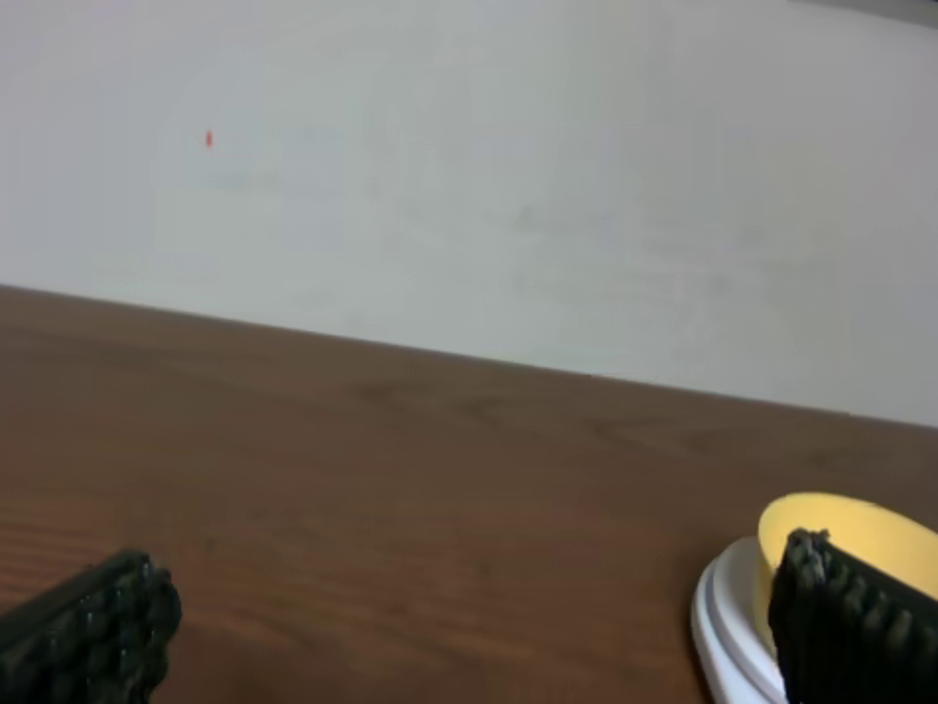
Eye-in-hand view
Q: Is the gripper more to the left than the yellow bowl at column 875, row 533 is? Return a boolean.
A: True
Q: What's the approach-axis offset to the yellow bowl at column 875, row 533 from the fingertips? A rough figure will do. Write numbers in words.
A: One hundred ninety-seven millimetres
